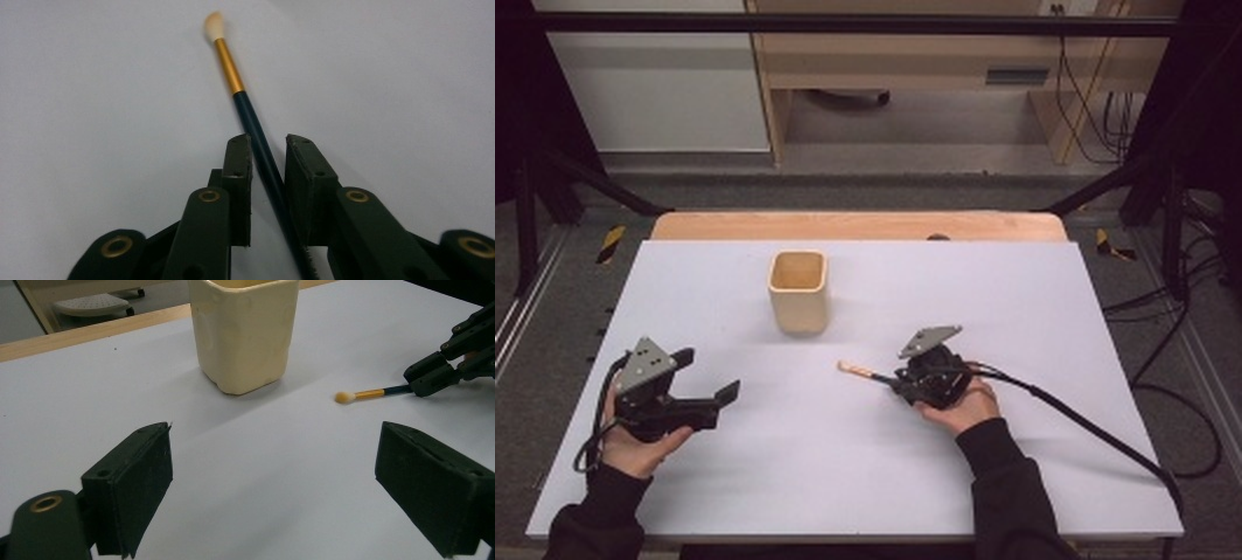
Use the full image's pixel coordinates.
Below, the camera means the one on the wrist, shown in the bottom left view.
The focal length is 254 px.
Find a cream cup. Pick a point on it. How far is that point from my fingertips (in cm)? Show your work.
Where the fingertips would meet: at (269, 437), depth: about 11.4 cm
Cream cup: at (244, 332), depth: about 21.2 cm
Forward = object depth - fingertip depth = 21.2 - 11.4 = 9.8 cm
Right of the fingertips: about -1.2 cm
Down from the fingertips: about -8.1 cm
Total distance = sqrt(forward^2 + right^2 + down^2) = sqrt(9.8^2 + (-1.2)^2 + (-8.1)^2) = 12.8 cm
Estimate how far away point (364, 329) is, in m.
0.383
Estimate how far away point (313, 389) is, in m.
0.282
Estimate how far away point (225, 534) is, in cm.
17.2
